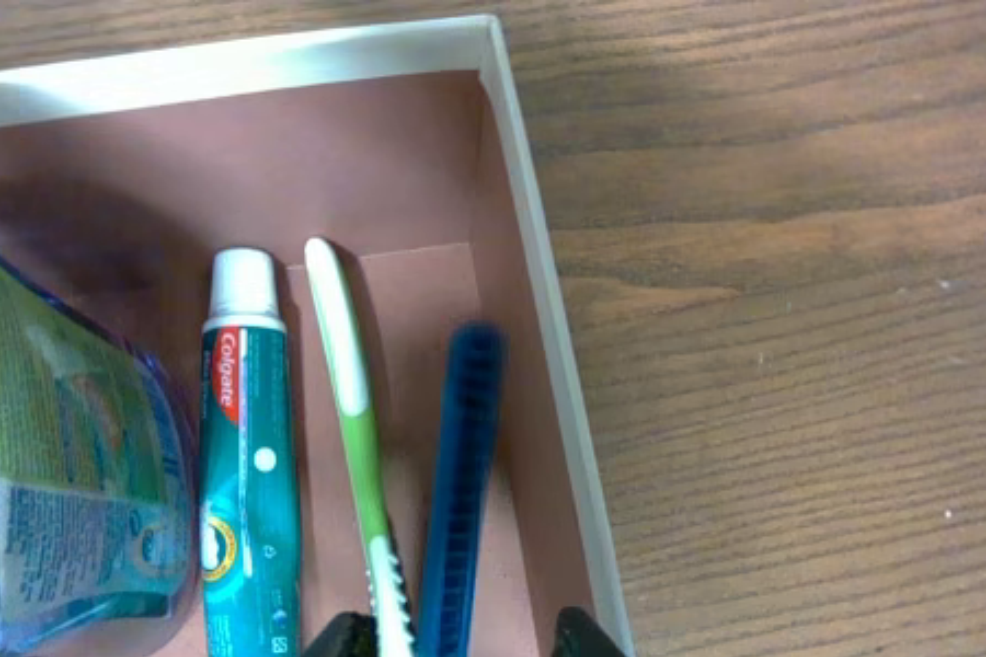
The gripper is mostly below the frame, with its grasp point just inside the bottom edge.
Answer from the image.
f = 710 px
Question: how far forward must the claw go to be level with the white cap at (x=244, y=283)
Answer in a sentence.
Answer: Moving straight along its axis, the tool tip reaches the level of the white cap at (x=244, y=283) after 110 millimeters.

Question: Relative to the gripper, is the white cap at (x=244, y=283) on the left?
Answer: yes

